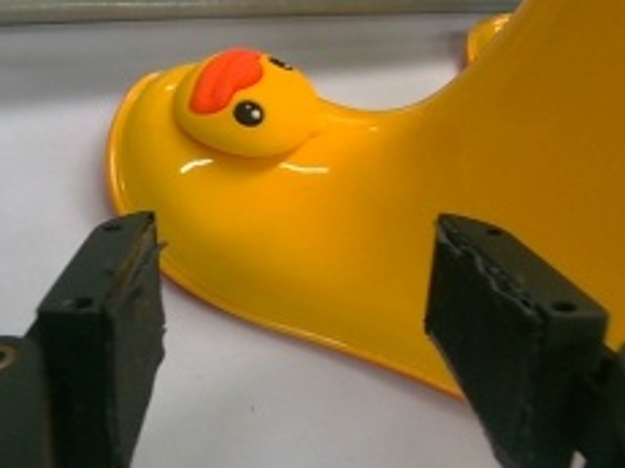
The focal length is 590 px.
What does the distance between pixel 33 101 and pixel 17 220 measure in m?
0.05

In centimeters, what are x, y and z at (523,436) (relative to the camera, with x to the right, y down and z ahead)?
(3.0, 2.9, 8.4)

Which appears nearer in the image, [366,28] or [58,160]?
[58,160]

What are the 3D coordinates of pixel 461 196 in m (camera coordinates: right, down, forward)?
(0.043, -0.011, 0.178)

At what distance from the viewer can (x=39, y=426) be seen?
2.34 inches

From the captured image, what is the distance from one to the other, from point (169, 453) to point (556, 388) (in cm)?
11.3

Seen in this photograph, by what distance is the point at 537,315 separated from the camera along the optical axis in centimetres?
8.2

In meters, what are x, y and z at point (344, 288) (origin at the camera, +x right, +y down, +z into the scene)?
(0.010, 0.017, 0.185)

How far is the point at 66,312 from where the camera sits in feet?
0.24

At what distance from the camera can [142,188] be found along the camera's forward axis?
185 mm

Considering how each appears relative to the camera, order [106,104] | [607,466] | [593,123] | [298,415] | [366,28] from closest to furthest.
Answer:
[607,466] < [593,123] < [298,415] < [106,104] < [366,28]

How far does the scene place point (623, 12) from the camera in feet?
0.49

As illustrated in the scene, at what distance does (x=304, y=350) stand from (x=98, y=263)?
0.12m

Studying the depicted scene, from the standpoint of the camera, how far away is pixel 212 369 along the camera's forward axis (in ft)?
0.59

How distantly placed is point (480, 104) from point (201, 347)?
10.9cm

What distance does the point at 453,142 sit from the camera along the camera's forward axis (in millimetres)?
176

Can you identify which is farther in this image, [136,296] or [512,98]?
[512,98]

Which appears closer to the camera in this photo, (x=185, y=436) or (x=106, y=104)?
(x=185, y=436)

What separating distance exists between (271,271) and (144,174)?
5.1 centimetres

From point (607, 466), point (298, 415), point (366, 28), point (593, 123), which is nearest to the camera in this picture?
point (607, 466)

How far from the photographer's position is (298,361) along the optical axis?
0.639ft

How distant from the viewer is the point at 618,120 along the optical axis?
158 mm
